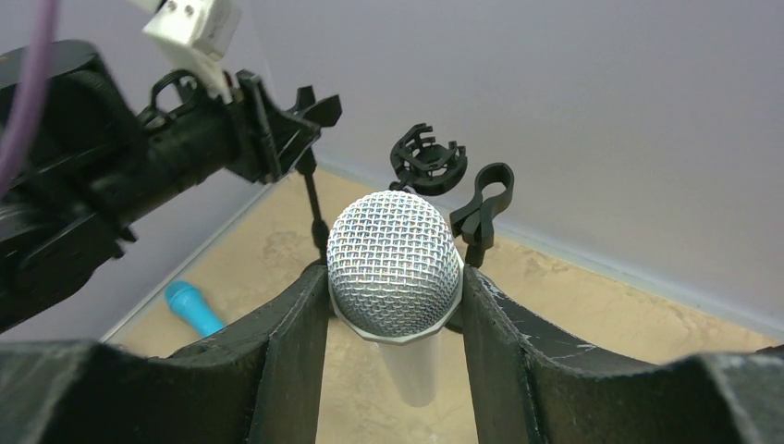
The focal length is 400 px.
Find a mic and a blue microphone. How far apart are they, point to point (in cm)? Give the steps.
Mic: pixel (393, 256), depth ≈ 11.8 cm
Blue microphone: pixel (186, 301), depth ≈ 60.1 cm
Difference across the image ≈ 33.5 cm
Depth difference = 60.1 − 11.8 = 48.3 cm
Total distance = √(difference across the image² + depth difference²) = √(33.5² + 48.3²) = 58.8 cm
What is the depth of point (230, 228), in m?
0.755
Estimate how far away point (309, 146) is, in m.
0.419
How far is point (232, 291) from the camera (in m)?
0.659
